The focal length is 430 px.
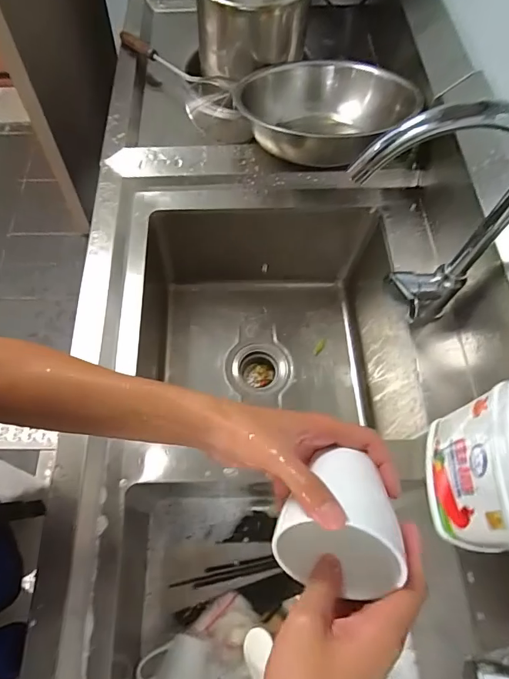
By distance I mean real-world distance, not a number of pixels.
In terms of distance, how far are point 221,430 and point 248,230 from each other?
20.98 inches

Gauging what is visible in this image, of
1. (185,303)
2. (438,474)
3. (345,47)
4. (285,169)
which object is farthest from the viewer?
(345,47)

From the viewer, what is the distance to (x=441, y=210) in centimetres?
78.8

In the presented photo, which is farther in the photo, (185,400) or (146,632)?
(146,632)

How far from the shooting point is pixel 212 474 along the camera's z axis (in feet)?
1.794

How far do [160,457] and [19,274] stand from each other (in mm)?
1261

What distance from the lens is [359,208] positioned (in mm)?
744

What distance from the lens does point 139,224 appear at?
726 mm

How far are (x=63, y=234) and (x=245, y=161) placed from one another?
1142 mm

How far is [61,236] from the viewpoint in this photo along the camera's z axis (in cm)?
160.8

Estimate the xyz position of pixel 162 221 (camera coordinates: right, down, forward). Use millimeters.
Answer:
(-170, -214, 749)

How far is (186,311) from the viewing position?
0.900 m

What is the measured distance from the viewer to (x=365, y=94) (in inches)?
30.28

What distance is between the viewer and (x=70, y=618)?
0.472 metres

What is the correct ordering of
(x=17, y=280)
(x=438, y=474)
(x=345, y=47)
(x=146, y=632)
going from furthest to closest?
(x=17, y=280), (x=345, y=47), (x=146, y=632), (x=438, y=474)

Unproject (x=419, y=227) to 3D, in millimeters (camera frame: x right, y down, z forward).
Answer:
(267, -188, 735)

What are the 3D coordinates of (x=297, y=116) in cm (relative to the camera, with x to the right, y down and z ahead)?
(7.5, -42.0, 80.2)

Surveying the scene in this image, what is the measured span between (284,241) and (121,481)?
50.8 cm

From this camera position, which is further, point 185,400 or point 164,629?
point 164,629

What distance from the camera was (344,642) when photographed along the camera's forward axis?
0.857 feet

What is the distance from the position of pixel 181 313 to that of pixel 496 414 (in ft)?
2.058

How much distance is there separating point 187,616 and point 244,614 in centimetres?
8.6
